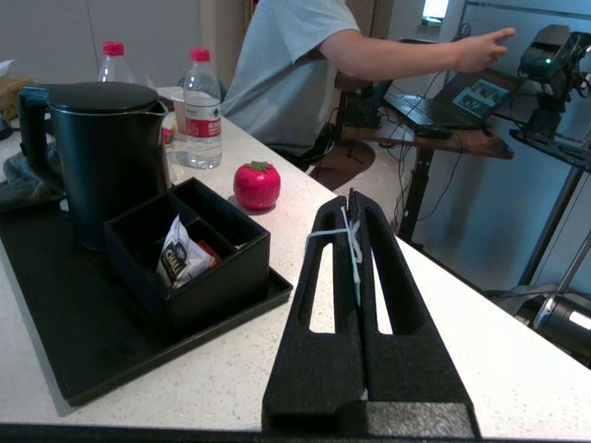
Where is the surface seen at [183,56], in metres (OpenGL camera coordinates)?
(-0.606, 0.894, -2.173)

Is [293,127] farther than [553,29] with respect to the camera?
Yes

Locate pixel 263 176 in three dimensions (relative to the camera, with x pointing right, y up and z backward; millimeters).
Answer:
(-49, 69, -613)

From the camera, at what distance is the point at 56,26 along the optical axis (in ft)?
6.014

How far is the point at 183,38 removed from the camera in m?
2.145

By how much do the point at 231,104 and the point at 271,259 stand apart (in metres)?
0.840

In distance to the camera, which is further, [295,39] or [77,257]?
[295,39]

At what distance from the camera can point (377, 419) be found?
0.060m

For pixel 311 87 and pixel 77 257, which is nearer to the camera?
pixel 77 257

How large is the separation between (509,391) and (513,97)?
1126 mm

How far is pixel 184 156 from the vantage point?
799 millimetres

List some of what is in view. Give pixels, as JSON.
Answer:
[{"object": "string", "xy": [351, 243]}]

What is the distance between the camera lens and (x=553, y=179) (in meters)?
1.331

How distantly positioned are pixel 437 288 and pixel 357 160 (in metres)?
1.001

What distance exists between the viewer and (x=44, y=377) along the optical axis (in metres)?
0.365

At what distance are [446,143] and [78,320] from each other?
3.391 ft

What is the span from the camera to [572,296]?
0.994 meters

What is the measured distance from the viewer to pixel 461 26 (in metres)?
1.532
